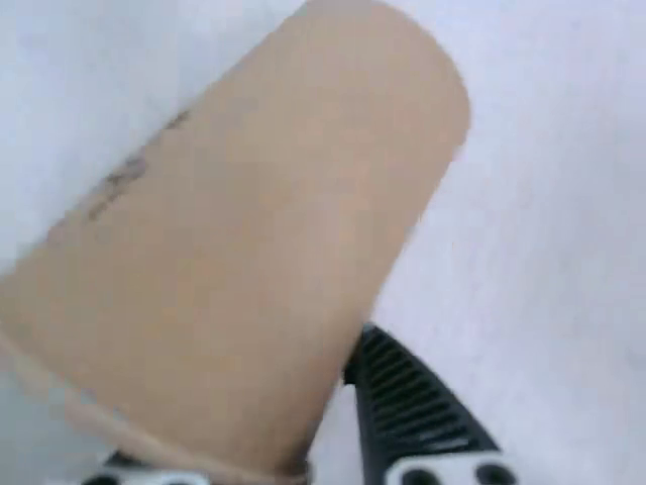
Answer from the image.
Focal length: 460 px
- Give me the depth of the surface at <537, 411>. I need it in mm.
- Approximately 135 mm.
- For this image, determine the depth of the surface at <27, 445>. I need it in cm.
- Approximately 12.8 cm.
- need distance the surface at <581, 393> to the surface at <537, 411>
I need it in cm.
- Approximately 1.4 cm.
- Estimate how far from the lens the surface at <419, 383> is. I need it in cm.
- Approximately 12.1 cm.
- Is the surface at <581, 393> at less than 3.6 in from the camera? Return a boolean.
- False
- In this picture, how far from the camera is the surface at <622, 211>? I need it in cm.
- Approximately 14.3 cm.
